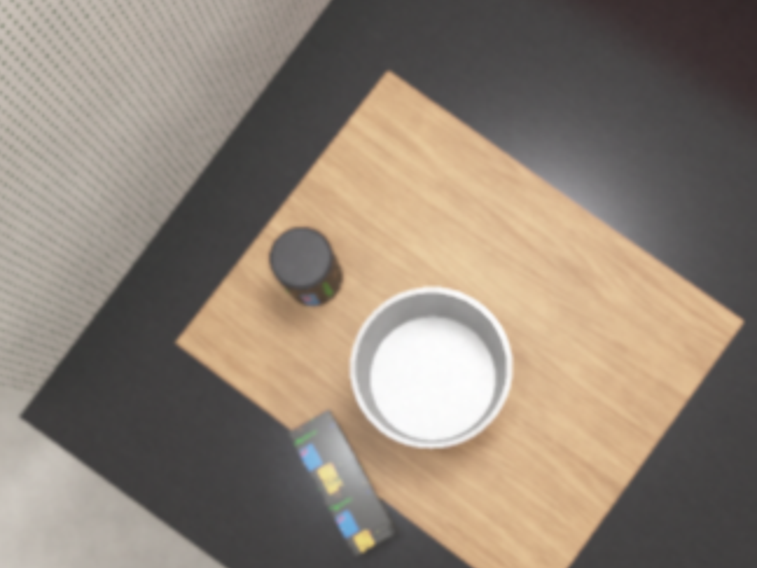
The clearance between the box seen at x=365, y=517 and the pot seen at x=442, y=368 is 43 millimeters.
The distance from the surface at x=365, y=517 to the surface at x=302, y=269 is 295 millimeters.
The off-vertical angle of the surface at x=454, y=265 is 90°.
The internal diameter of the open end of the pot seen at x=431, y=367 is 174 millimeters.
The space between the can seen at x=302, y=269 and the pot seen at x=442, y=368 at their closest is 68 millimeters.
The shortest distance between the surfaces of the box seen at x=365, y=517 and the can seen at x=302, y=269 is 133 millimeters.
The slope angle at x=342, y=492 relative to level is 0°.
